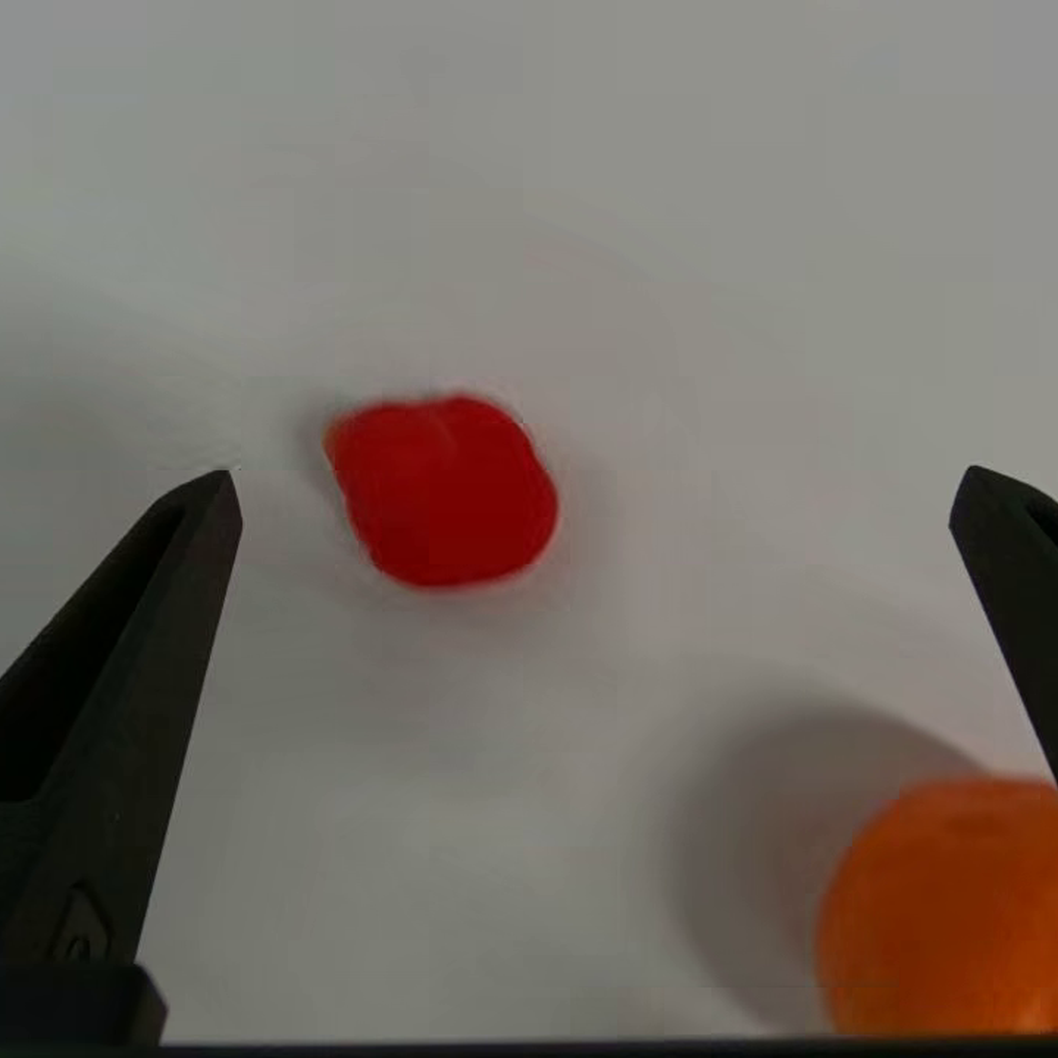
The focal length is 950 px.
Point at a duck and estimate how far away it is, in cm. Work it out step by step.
Position in the image: (443, 490)
Opposite edges: (349, 521), (540, 457)
Size in pixels = √((540 - 349)² + (521 - 457)²) = 201 px
Actual size ≈ 4.7 cm
Distance = focal length × actual size / size in pixels = 950 × 4.7 / 201 = 22.2 cm
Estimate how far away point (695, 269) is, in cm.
24.1
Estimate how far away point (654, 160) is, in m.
0.247
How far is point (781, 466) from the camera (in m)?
0.230
